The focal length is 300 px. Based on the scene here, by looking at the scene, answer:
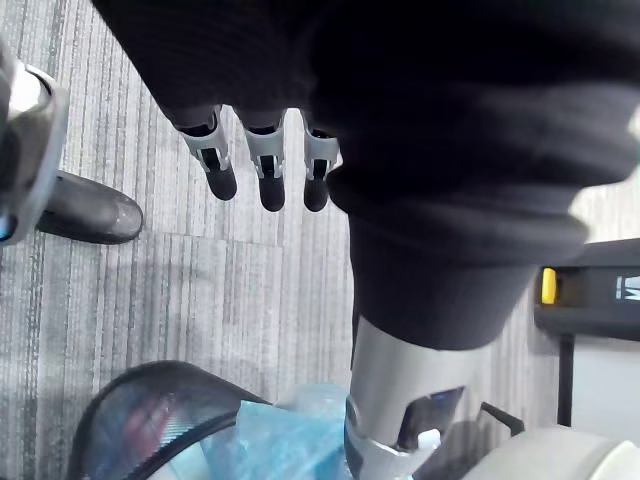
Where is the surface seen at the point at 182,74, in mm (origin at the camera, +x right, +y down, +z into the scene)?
(-37, -45, 77)

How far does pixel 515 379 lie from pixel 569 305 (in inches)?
14.35

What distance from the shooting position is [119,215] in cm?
38.7

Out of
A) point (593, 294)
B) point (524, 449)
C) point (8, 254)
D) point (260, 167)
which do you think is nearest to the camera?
point (260, 167)

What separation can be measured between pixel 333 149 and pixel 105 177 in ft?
1.26

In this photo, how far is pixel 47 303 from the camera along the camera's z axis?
354 millimetres

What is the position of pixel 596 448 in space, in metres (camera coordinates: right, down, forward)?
(0.433, 0.318, 0.477)

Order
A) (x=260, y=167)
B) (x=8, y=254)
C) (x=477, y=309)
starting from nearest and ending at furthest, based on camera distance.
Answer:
1. (x=477, y=309)
2. (x=260, y=167)
3. (x=8, y=254)

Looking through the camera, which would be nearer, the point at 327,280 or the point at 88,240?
the point at 88,240

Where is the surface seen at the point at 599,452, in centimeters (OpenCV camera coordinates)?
(42.8, 31.7, 46.5)

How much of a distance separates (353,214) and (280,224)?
45.1 cm

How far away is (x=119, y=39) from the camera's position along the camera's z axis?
0.07 metres

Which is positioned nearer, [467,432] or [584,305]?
[467,432]

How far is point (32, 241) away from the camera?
0.35 meters

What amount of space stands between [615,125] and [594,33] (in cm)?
1.8

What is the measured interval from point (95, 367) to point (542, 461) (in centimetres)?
65.9

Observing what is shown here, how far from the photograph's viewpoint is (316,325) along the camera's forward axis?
1.756 ft

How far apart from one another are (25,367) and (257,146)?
16.10 inches

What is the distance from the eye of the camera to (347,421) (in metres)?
0.10

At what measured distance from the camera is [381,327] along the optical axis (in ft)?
0.24

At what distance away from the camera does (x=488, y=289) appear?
6.3cm

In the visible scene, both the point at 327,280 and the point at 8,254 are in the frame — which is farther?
the point at 327,280

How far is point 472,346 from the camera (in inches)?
2.84
